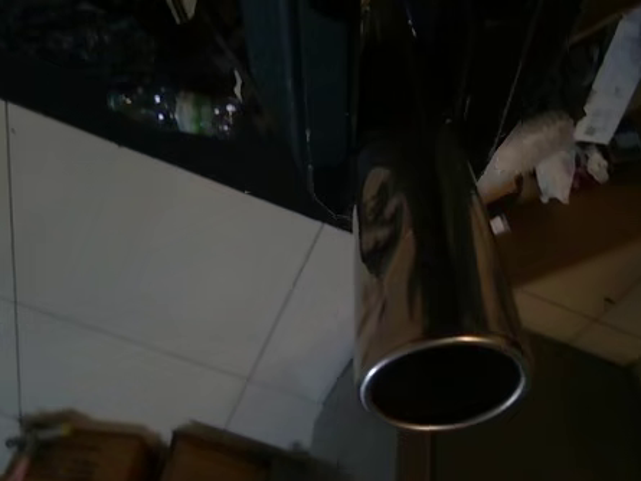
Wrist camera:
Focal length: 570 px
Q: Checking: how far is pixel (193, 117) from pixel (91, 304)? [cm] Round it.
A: ~51 centimeters
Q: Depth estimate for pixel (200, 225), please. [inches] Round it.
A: It's roughly 35 inches from the lens.
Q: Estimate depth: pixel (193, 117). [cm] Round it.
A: 71 centimeters or so.
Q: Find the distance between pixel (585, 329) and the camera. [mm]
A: Roughly 916 millimeters.
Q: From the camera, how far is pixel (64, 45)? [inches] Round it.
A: About 24 inches.
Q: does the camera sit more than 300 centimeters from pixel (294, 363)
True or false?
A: False
